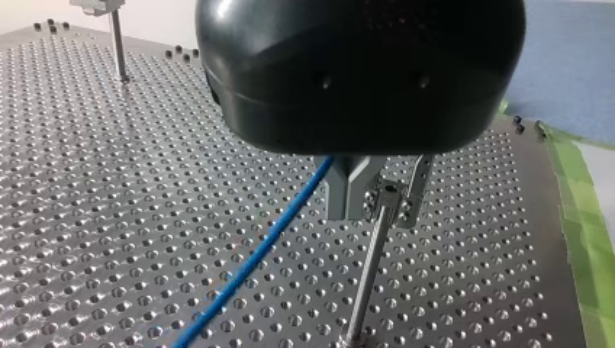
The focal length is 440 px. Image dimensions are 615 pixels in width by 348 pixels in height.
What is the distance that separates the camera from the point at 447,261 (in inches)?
14.41

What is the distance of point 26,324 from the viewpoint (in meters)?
0.27

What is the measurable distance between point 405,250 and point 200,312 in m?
0.17

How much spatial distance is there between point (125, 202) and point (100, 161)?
75 millimetres

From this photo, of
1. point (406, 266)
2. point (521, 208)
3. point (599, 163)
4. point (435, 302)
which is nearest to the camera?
point (435, 302)

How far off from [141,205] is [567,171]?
0.47 metres

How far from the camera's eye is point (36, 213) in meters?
0.36

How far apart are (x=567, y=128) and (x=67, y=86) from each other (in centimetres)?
69.5

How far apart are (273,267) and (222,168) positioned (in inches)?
5.69

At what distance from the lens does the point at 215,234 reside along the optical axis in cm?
36.1

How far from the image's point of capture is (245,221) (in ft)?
1.24

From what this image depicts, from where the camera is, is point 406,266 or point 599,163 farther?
point 599,163

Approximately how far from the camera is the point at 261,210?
0.39 metres

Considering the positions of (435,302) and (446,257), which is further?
(446,257)

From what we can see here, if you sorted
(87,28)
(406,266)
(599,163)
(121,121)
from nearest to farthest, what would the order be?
(406,266) → (121,121) → (599,163) → (87,28)

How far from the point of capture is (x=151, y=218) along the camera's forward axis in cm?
36.8

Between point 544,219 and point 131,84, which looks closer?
point 544,219

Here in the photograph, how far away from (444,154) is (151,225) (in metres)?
0.34

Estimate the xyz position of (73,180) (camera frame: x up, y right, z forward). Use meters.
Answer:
(0.006, -0.215, 0.399)

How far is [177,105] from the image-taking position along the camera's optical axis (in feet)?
1.81

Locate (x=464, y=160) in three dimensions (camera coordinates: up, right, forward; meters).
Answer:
(0.032, 0.177, 0.514)

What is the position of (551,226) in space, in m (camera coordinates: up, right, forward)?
(-0.037, 0.228, 0.422)

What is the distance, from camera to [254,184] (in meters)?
0.42
